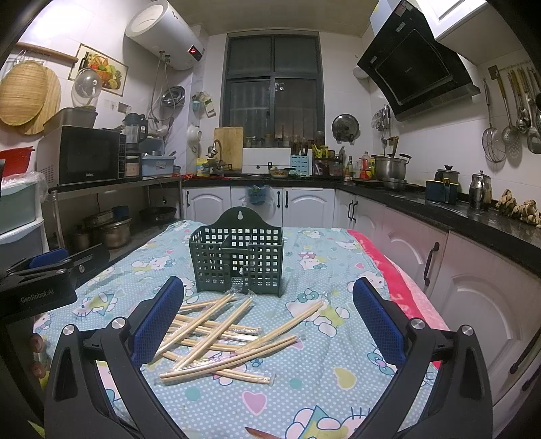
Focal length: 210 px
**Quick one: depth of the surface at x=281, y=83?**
Maybe 2007 mm.

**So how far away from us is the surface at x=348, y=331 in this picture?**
Estimated at 276 mm.

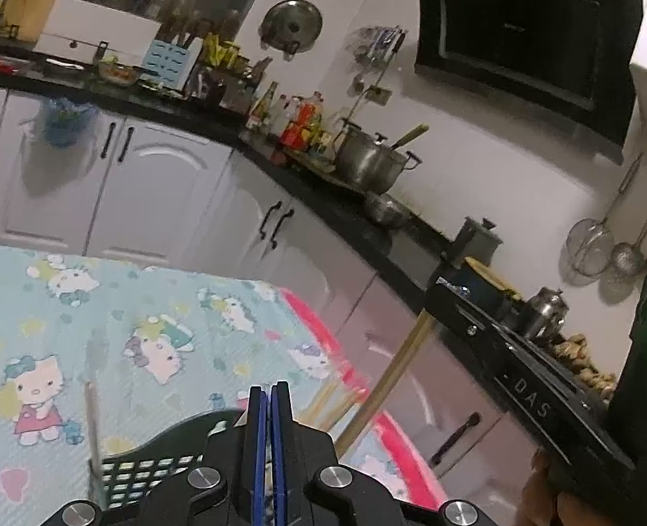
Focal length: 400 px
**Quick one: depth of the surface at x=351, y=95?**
Maybe 1821 mm.

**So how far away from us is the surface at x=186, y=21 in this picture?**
Estimated at 1516 mm.

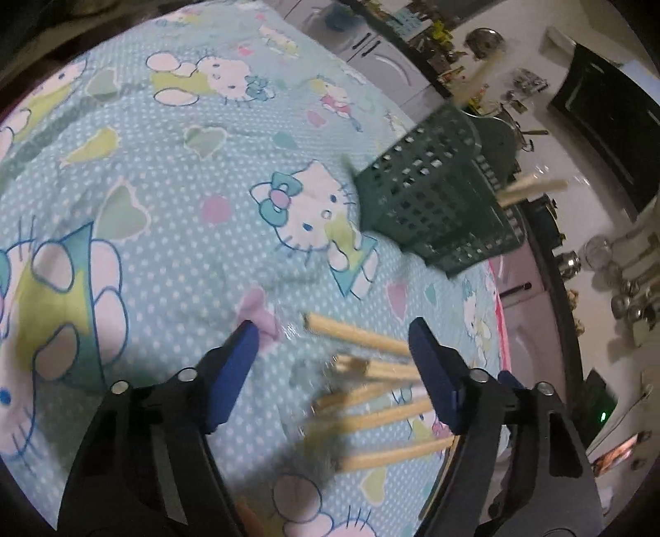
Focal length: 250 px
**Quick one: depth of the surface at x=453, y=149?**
Maybe 156 mm.

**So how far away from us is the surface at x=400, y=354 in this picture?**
Estimated at 176 mm.

